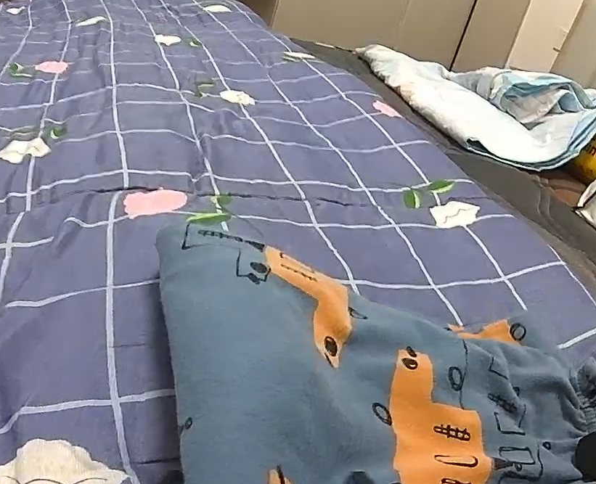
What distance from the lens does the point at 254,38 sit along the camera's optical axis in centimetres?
83.6

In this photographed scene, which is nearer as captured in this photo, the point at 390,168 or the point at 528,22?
the point at 390,168

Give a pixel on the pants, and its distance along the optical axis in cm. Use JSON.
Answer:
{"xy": [333, 376], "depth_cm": 18.6}

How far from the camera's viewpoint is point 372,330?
0.212m

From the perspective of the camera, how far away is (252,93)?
593 millimetres

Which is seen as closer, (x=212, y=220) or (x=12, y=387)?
(x=12, y=387)

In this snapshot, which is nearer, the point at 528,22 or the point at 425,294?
the point at 425,294

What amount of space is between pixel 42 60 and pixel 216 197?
40.7 cm

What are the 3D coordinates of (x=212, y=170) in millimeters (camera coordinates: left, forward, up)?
(61, 389, 52)

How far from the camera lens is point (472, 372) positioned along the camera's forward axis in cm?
21.1

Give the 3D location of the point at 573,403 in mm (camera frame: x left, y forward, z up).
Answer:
(-124, 213, -66)

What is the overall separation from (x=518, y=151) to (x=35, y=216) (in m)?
0.783

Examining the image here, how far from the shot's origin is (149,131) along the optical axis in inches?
16.42

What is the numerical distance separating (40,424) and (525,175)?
815 mm

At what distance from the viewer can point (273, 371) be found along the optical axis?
6.52 inches

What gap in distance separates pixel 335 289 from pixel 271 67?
21.50 inches

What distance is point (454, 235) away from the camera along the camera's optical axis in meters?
0.406

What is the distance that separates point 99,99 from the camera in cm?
47.4
